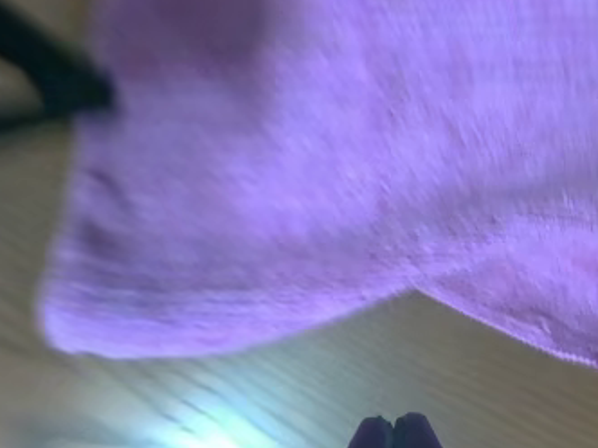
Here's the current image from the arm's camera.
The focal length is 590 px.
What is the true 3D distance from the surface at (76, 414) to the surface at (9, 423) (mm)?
That's roughly 36 mm.
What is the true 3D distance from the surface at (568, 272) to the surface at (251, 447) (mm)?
That's roughly 169 mm.
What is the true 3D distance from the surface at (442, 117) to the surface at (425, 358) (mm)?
That's roughly 116 mm.
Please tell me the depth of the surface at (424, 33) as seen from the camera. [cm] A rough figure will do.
29 cm, roughly.
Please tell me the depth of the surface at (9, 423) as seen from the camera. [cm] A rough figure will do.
I'd estimate 31 cm.
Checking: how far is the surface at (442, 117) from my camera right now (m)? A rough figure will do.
That's 0.28 m.
